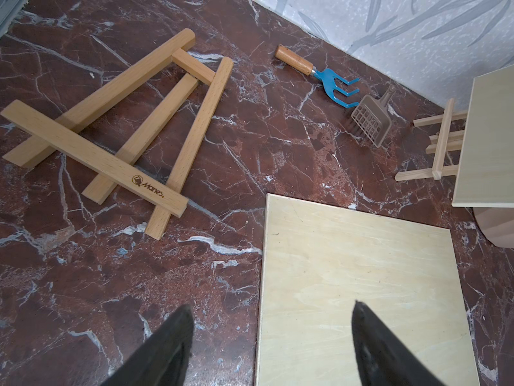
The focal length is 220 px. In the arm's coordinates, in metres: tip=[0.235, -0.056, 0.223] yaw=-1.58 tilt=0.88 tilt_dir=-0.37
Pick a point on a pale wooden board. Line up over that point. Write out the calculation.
Pale wooden board: pixel (340, 256)
Spot straight below the gripper: (207, 286)
Gap right in the picture ~ 0.211 m
Gap up in the picture ~ 0.040 m
Picture right, in the arm's axes = (cos(yaw), sin(yaw)) = (cos(-1.58), sin(-1.58)) = (-0.009, -1.000)
Picture up, in the arm's axes = (-sin(yaw), cos(yaw)) = (1.000, -0.009)
Move = gap right * picture right + gap up * picture up = 0.211 * (-0.009, -1.000) + 0.040 * (1.000, -0.009) = (0.038, -0.211) m
New position = tip + move = (0.235, -0.056) + (0.038, -0.211) = (0.273, -0.267) m
Distance to move = sqrt(0.038**2 + (-0.211)**2) = 0.214 m
Lined up already (within 0.02 m)? 0.214 >= 0.02, so no
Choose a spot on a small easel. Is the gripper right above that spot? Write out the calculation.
Small easel: pixel (55, 134)
Spot straight below the gripper: (207, 286)
Gap right in the picture ~ -0.172 m
Gap up in the picture ~ 0.141 m
Picture right, in the arm's axes = (cos(yaw), sin(yaw)) = (cos(-1.58), sin(-1.58)) = (-0.009, -1.000)
Picture up, in the arm's axes = (-sin(yaw), cos(yaw)) = (1.000, -0.009)
Move = gap right * picture right + gap up * picture up = -0.172 * (-0.009, -1.000) + 0.141 * (1.000, -0.009) = (0.143, 0.171) m
New position = tip + move = (0.235, -0.056) + (0.143, 0.171) = (0.378, 0.115) m
Distance to move = sqrt(0.143**2 + 0.171**2) = 0.223 m
Lined up (within 0.02 m)? 0.223 >= 0.02, so no
